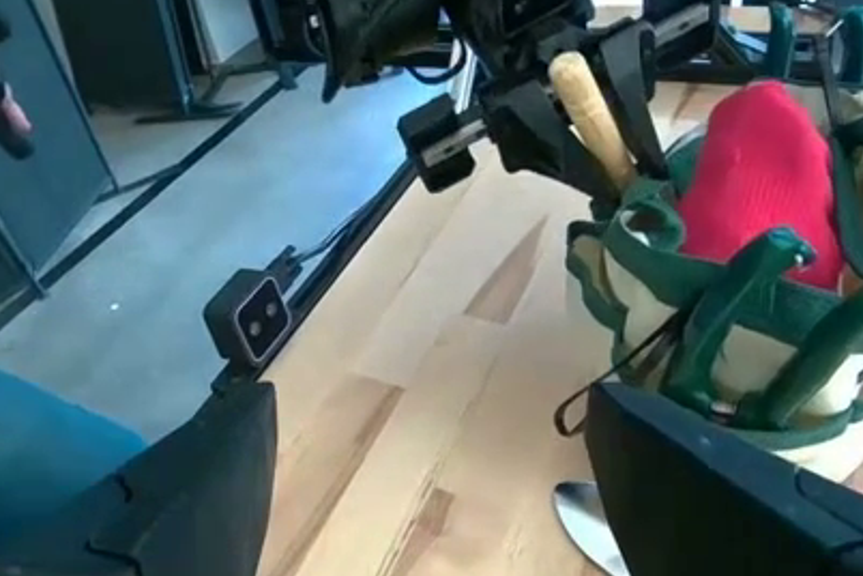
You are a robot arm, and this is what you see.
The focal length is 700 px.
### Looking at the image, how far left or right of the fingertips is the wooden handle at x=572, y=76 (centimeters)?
8.1 centimeters to the right

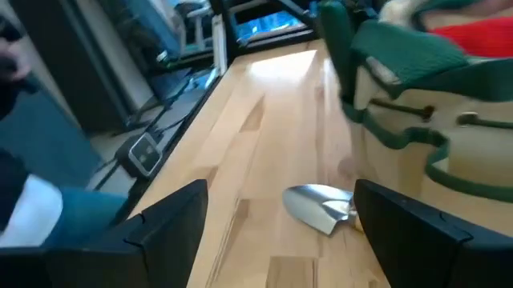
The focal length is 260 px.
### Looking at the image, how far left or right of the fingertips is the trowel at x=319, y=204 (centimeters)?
4.3 centimeters to the right

